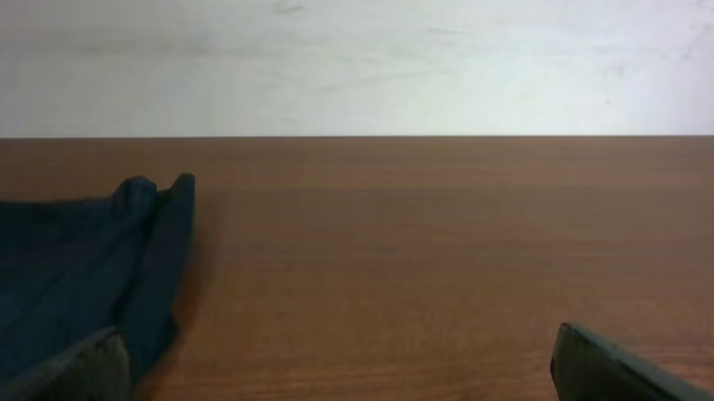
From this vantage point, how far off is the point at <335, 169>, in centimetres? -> The estimated depth of the point at <335, 169> from the camera is 53.7 cm.
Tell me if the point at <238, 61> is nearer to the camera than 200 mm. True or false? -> false
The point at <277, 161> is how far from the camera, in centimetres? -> The range from the camera to the point at <277, 161> is 55.0 cm.
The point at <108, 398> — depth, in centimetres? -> The range from the camera to the point at <108, 398> is 8.6 cm.
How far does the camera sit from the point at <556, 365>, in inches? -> Along the camera's viewing axis, the point at <556, 365> is 3.8 in out.
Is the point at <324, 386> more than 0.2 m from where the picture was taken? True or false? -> true
